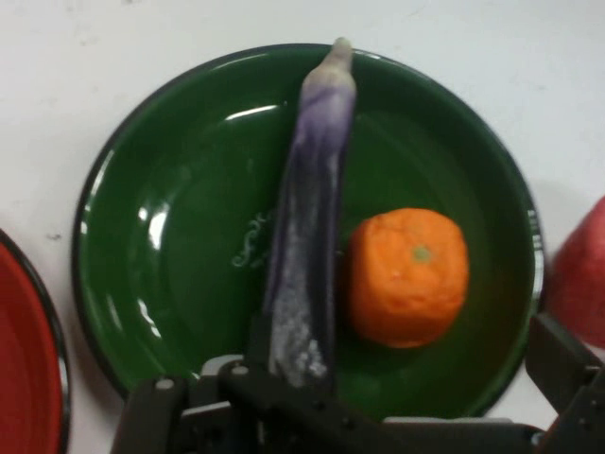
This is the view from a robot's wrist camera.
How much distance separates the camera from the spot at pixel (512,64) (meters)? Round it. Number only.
0.36

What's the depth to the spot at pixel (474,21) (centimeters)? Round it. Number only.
37

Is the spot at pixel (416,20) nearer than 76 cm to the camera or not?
Yes.

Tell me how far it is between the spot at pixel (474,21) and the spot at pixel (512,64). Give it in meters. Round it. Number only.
0.04

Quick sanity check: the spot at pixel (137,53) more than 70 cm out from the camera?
No.

